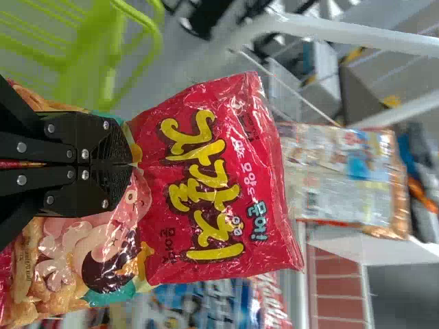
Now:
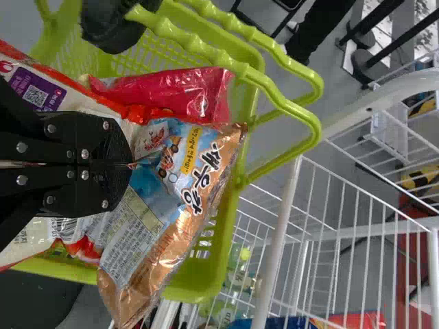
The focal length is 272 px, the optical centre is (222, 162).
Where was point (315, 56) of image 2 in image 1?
[217, 31]
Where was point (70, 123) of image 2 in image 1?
on the gripper
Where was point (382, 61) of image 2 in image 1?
[276, 39]
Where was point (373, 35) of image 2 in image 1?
[268, 15]
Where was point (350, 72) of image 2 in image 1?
[250, 48]
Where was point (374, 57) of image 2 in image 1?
[269, 35]
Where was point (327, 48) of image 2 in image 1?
[228, 24]
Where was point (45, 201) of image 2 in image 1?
on the gripper
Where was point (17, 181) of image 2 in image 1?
on the gripper
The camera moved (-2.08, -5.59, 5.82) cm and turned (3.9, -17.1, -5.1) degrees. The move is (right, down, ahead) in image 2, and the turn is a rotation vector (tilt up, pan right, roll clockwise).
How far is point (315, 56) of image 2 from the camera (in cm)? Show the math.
Same point in image 1: (217, 31)
Lens distortion: small
With the camera's turn undone = (217, 31) rotated by (-3.9, 17.1, 5.1) degrees = (310, 52)
Parallax in x = 310 - 315 = -5 px, too small to triangulate
Depth: about 203.2 cm
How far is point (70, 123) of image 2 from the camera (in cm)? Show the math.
Same point in image 1: it moves with the camera, so can't triangulate
Depth: about 12.2 cm
